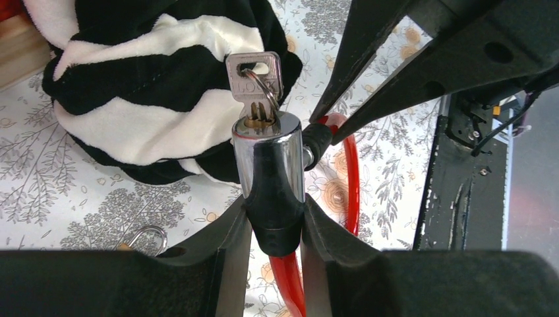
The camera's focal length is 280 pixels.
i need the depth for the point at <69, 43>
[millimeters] 199 millimeters
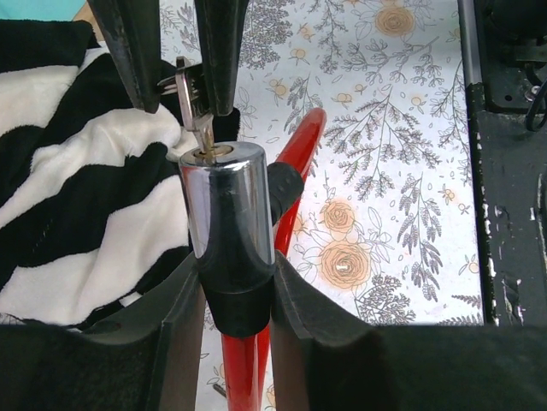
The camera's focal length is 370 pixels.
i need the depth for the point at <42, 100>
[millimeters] 253 millimeters
